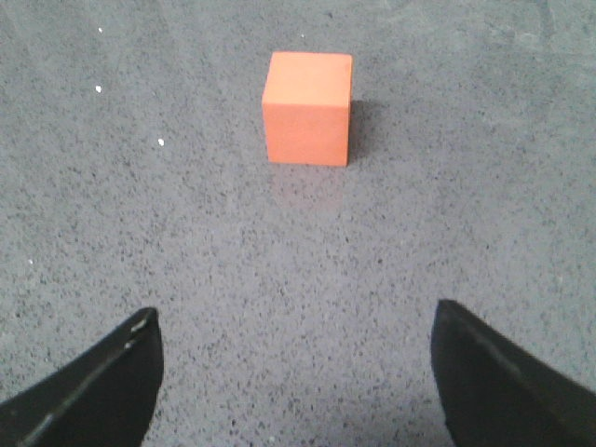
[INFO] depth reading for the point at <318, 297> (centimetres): 29.3
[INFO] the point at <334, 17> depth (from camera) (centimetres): 49.3
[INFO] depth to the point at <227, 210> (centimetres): 33.8
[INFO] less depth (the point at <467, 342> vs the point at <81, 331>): point at <467, 342>
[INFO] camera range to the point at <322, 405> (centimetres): 25.4
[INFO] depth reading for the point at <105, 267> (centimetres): 31.2
